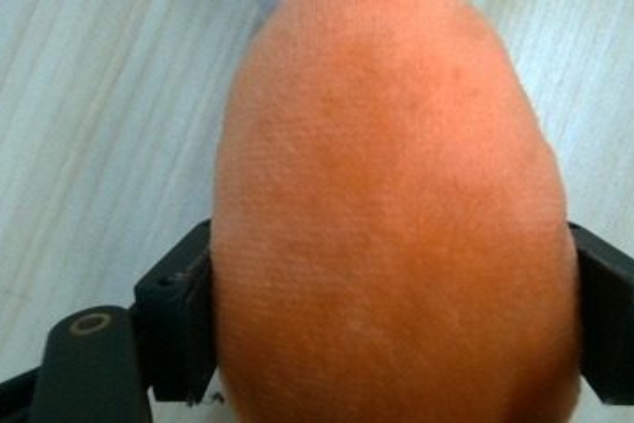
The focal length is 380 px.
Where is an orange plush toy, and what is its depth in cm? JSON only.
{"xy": [391, 221], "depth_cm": 5.9}
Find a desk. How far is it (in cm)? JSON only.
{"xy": [73, 133], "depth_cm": 11.1}
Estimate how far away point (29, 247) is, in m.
0.11
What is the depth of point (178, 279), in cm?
6.7
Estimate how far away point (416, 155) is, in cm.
6.0
